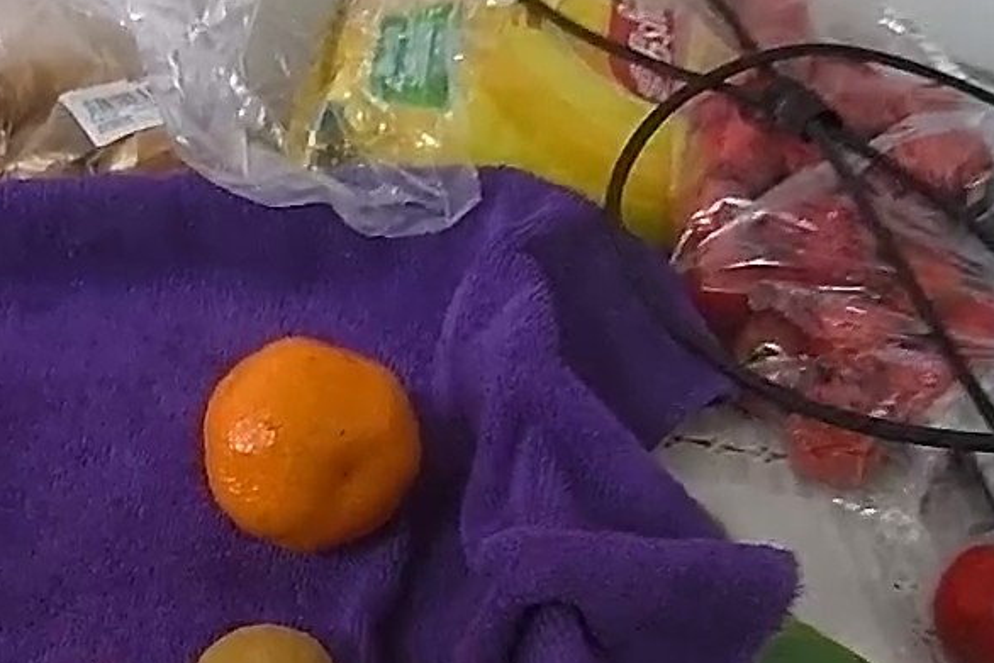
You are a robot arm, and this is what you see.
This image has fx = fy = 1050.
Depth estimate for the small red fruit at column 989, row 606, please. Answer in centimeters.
18.8 cm
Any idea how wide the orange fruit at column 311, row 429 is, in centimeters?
4.4 cm
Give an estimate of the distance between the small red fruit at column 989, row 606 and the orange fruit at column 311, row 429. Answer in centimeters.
14.5 cm
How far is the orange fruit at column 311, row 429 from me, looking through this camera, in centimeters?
20.1 cm
